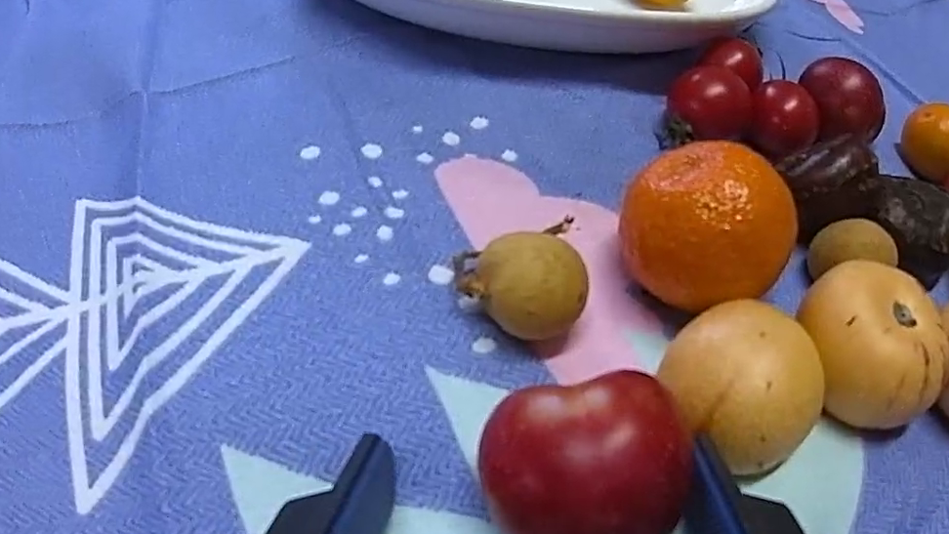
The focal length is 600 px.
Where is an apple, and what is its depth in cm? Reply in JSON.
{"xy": [585, 470], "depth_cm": 9.3}
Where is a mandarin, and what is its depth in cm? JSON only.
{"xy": [710, 223], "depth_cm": 13.3}
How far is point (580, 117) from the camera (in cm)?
20.4
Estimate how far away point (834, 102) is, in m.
0.20
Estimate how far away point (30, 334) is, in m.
0.12
